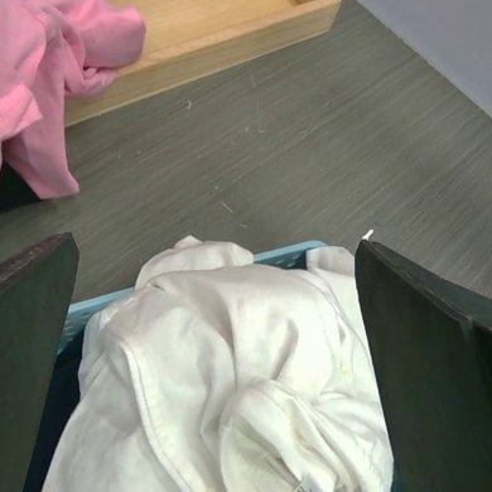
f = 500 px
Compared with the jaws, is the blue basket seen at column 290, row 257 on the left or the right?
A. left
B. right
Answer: B
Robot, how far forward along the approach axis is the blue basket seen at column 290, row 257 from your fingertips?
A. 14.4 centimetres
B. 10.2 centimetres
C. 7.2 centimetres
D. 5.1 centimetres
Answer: A
